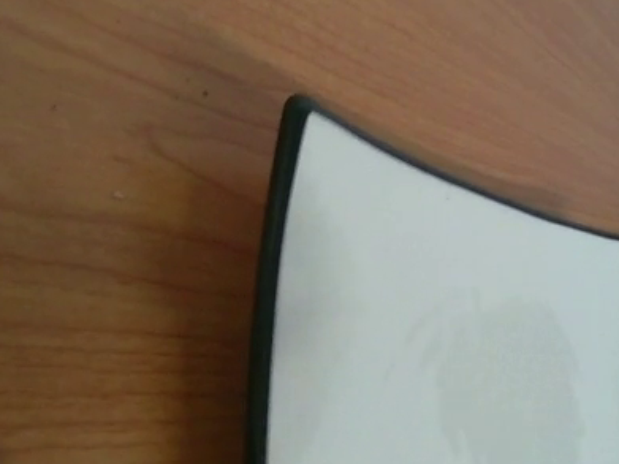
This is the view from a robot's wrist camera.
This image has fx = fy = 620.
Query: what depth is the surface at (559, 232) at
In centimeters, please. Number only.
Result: 22.2
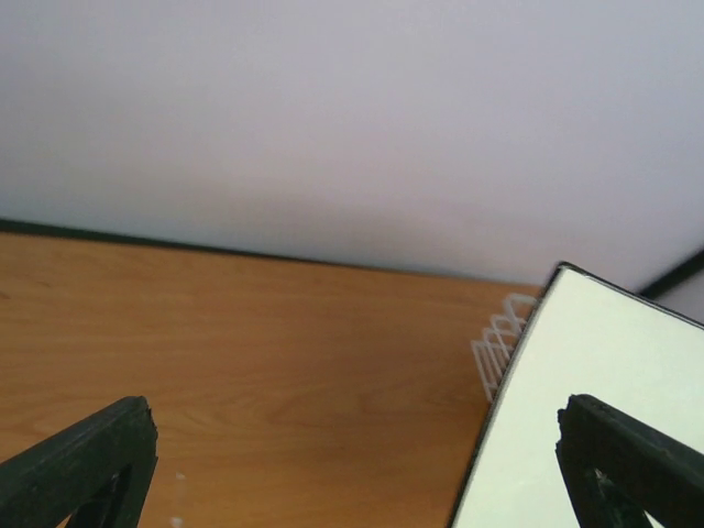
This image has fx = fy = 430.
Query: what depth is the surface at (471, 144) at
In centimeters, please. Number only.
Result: 50.1
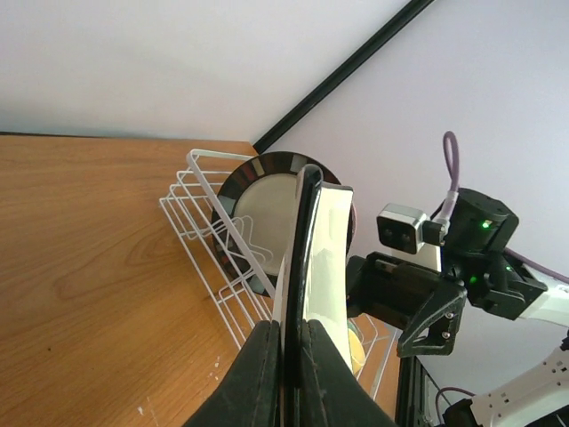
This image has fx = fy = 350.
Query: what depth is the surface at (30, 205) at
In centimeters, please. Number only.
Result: 37.3
